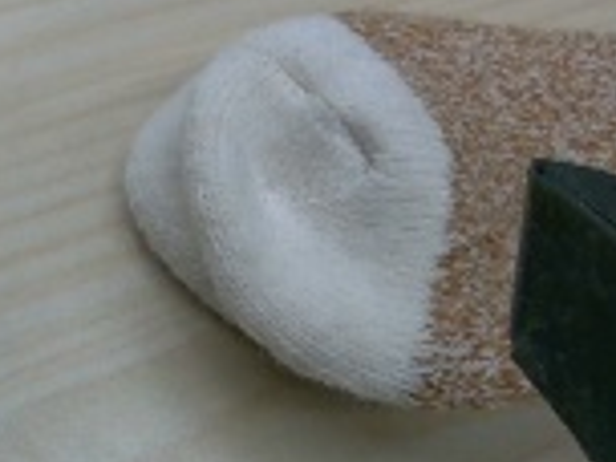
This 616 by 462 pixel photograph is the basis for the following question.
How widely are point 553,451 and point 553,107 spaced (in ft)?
0.23

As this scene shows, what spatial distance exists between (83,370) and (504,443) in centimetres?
8.1

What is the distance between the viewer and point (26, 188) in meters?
0.17

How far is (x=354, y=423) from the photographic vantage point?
17.0 centimetres

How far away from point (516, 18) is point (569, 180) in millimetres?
173

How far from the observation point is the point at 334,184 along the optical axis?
165 mm

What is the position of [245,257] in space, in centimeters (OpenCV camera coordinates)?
(-1.1, 0.4, 15.5)

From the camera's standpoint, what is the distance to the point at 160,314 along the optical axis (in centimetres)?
16.9

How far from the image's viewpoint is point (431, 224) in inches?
6.41

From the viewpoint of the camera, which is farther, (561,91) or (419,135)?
(561,91)

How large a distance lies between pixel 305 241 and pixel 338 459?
0.04 meters

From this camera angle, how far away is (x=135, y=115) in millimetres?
194

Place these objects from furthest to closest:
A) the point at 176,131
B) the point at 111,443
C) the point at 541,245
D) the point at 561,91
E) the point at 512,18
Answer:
the point at 512,18
the point at 561,91
the point at 176,131
the point at 111,443
the point at 541,245

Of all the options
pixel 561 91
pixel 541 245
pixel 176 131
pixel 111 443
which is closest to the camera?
pixel 541 245

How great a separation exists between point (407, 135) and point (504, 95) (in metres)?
0.03

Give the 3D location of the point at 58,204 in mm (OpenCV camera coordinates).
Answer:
(-51, -5, 175)

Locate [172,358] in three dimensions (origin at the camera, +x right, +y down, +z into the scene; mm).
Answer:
(-26, 24, 165)

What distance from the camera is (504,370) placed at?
15.3cm

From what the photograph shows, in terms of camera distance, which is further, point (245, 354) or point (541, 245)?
point (245, 354)

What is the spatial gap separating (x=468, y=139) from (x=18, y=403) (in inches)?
3.85

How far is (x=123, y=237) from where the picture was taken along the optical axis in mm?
176

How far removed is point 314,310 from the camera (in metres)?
0.15

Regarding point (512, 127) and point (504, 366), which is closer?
point (504, 366)
